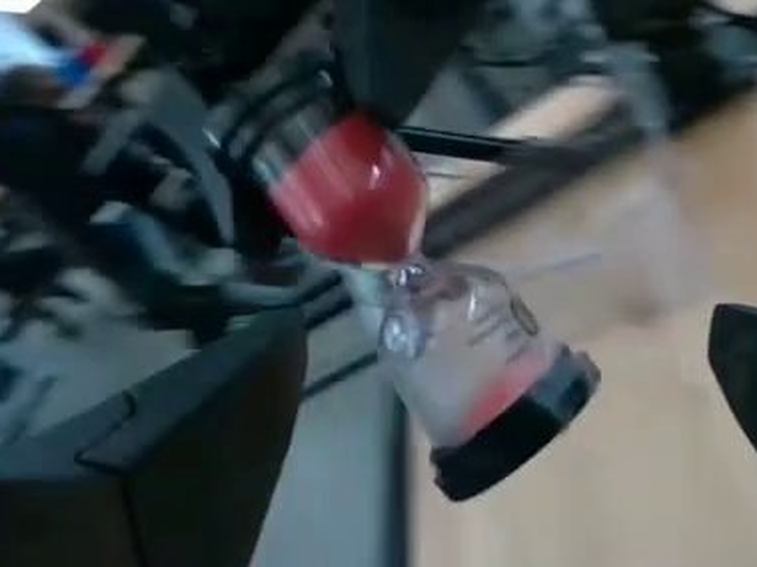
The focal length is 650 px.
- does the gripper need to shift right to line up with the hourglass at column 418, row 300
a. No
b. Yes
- a.
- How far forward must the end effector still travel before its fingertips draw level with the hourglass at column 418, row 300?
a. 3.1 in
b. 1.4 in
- b.
